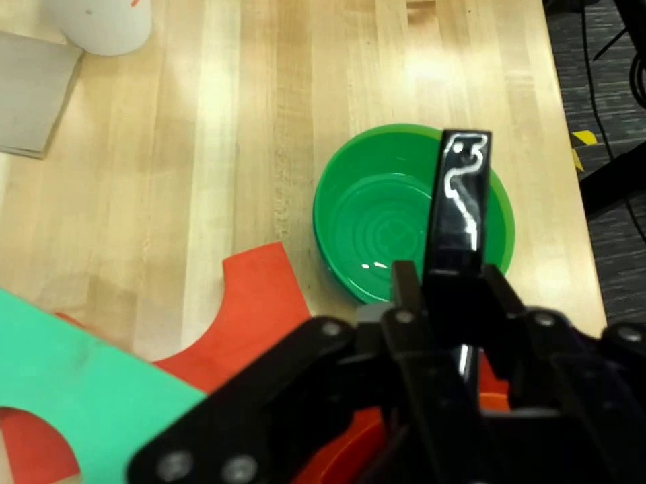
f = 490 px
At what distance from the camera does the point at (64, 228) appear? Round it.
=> Somewhere near 31 centimetres.
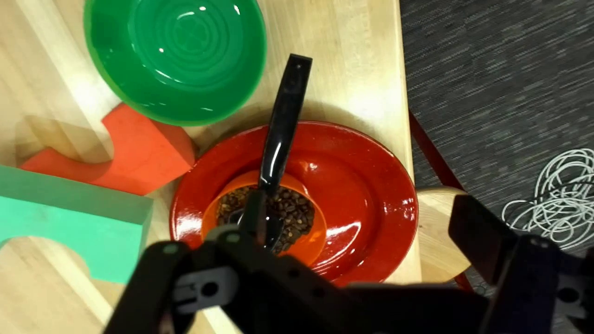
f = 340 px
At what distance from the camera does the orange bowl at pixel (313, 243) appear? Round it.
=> Somewhere near 35 centimetres.
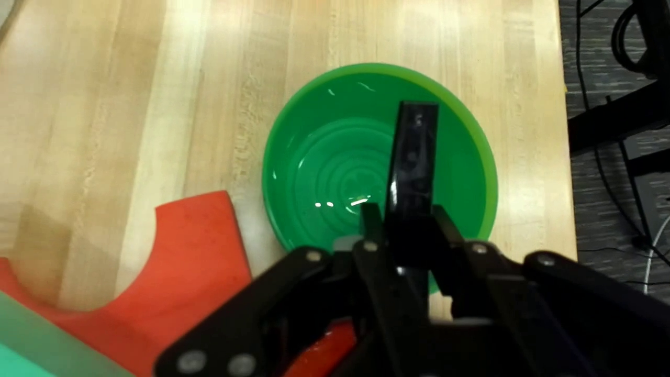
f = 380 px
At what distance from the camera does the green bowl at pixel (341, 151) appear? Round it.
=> Somewhere near 23 centimetres.
